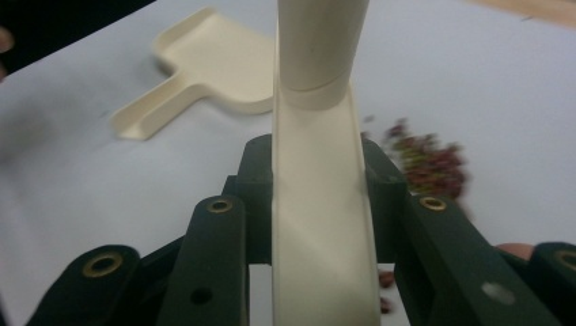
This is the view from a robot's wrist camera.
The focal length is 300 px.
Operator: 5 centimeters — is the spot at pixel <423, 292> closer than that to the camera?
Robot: no
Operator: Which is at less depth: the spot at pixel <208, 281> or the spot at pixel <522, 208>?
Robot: The spot at pixel <208, 281>.
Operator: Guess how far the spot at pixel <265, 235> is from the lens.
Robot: Roughly 7.9 centimeters.
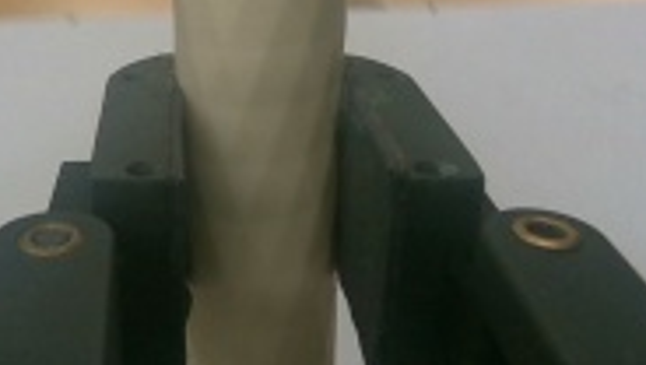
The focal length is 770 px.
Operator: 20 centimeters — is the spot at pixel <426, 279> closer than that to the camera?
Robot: yes
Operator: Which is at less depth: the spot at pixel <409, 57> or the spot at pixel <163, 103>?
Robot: The spot at pixel <163, 103>.
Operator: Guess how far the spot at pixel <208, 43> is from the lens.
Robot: Roughly 8.2 centimeters.
